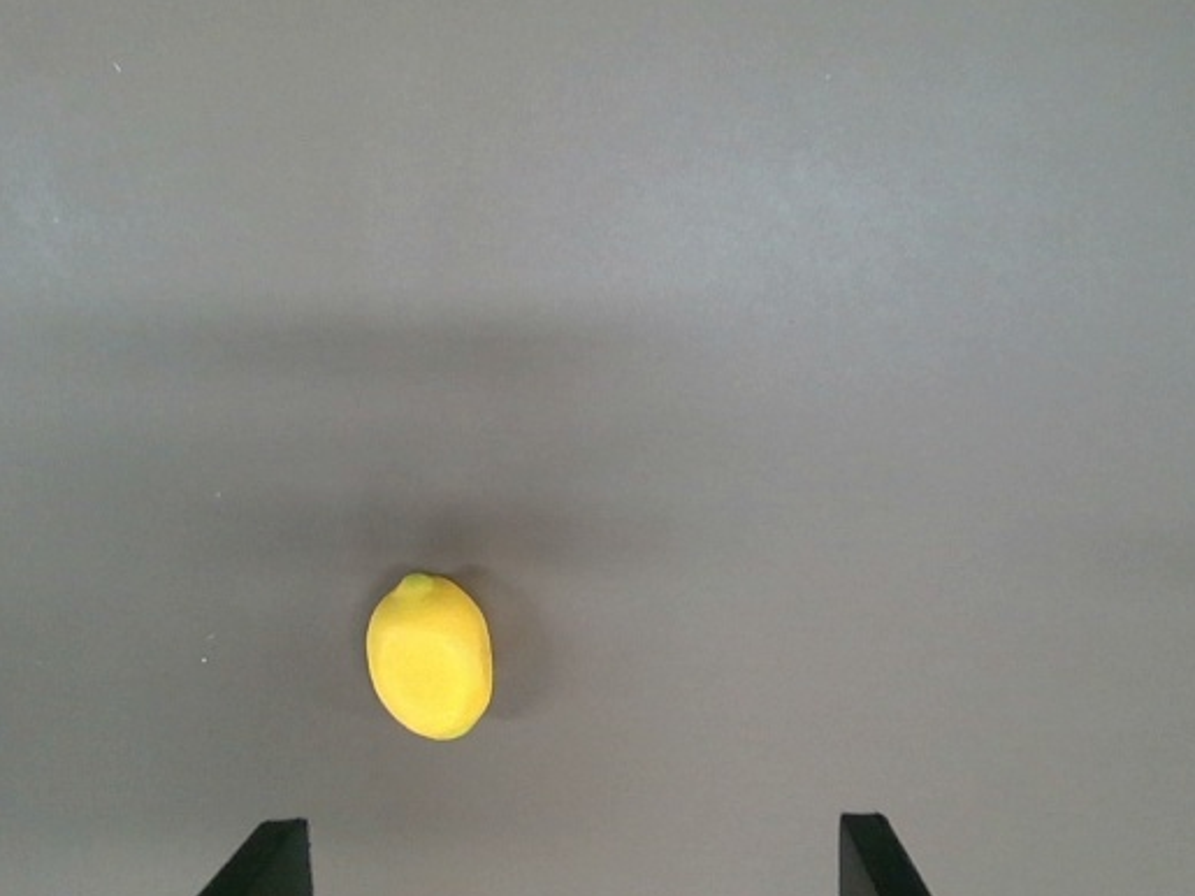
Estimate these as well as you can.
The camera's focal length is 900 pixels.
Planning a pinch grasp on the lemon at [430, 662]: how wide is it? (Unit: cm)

6.2

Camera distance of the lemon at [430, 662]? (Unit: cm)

45.1

